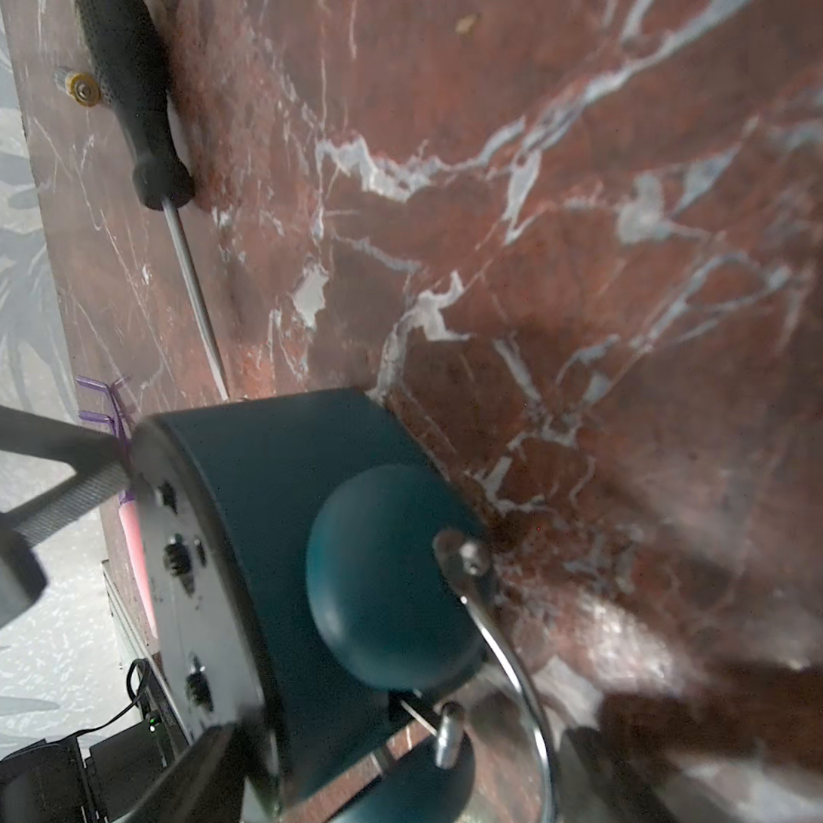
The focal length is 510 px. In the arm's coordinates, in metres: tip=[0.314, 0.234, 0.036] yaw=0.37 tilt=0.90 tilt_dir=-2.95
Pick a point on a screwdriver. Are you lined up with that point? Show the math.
Screwdriver: pixel (139, 93)
Going straight down, the gripper lands at: (399, 746)
Gap right in the image ≈ -0.171 m
Gap up in the image ≈ 0.136 m
Image right, in the arm's axes = (cos(yaw), sin(yaw)) = (cos(0.37), sin(0.37)) = (0.932, 0.362)
Image up, in the arm's axes = (-sin(yaw), cos(yaw)) = (-0.362, 0.932)
Move = gap right · image right + gap up · image up = -0.171 · (0.932, 0.362) + 0.136 · (-0.362, 0.932) = (-0.209, 0.065) m
New position = tip + move = (0.314, 0.234) + (-0.209, 0.065) = (0.105, 0.299) m
Length of the move = √((-0.209)² + 0.065²) = 0.219 m
Lined up (within 0.02 m)? 0.219 ≥ 0.02, so no
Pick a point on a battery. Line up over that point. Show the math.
Battery: pixel (78, 87)
Going straight down, the gripper lands at: (399, 746)
Gap right in the image ≈ -0.296 m
Gap up in the image ≈ 0.165 m
Image right, in the arm's axes = (cos(yaw), sin(yaw)) = (cos(0.37), sin(0.37)) = (0.932, 0.362)
Image up, in the arm's axes = (-sin(yaw), cos(yaw)) = (-0.362, 0.932)
Move = gap right · image right + gap up · image up = -0.296 · (0.932, 0.362) + 0.165 · (-0.362, 0.932) = (-0.336, 0.047) m
New position = tip + move = (0.314, 0.234) + (-0.336, 0.047) = (-0.022, 0.281) m
Length of the move = √((-0.336)² + 0.047²) = 0.339 m
Already lined up (within 0.02 m)? 0.339 ≥ 0.02, so no
